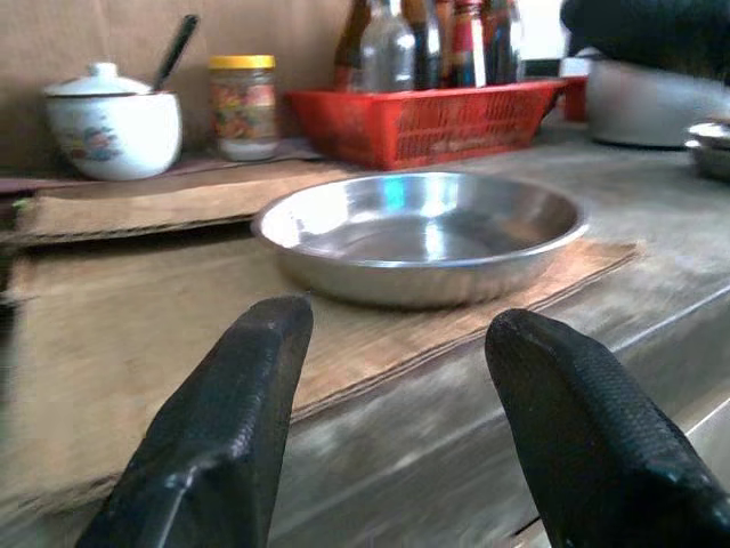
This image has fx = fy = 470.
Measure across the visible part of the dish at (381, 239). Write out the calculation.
Real size ≈ 13.7 cm
Opposite edges: (260, 239), (574, 239)
Size in the image = 574 - 260 = 314 px
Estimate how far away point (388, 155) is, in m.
0.497
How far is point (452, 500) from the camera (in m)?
0.156
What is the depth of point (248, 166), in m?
0.530
